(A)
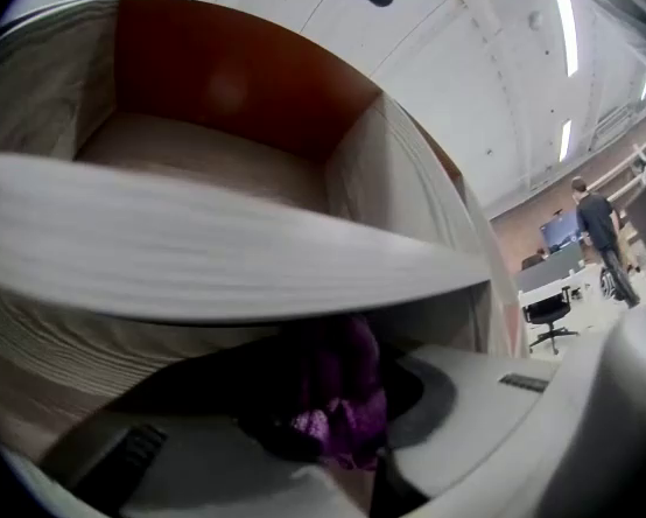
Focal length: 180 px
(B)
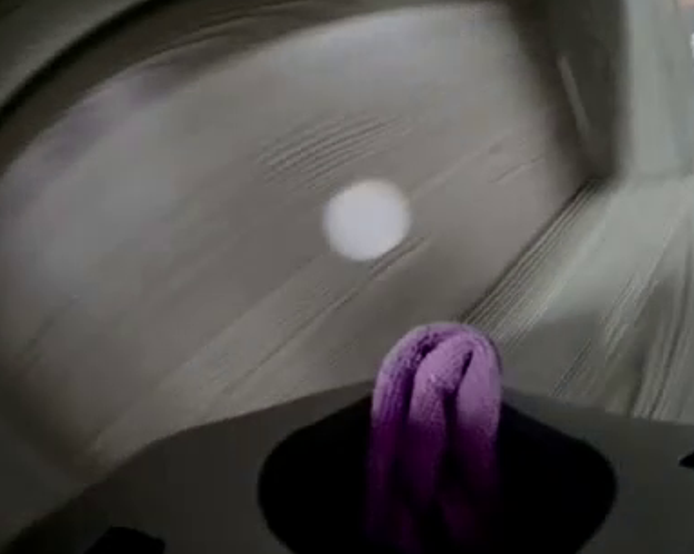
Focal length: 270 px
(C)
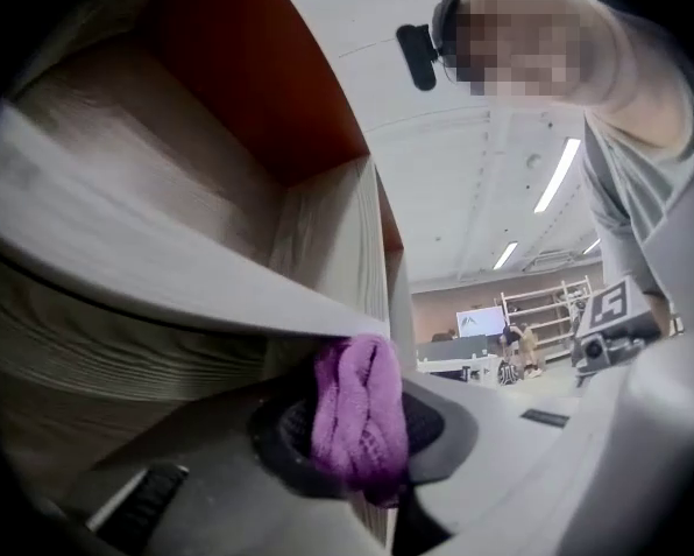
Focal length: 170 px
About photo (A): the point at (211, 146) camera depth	15.5 cm.
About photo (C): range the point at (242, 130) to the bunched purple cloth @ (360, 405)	27.9 cm.
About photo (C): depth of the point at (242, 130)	15.4 cm.
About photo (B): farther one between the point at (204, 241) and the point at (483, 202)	The point at (483, 202).
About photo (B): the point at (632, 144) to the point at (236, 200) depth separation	3.7 cm.
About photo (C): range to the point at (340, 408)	7.1 cm.
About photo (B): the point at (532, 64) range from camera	18.0 cm.
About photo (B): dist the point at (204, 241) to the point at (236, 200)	2.6 cm.
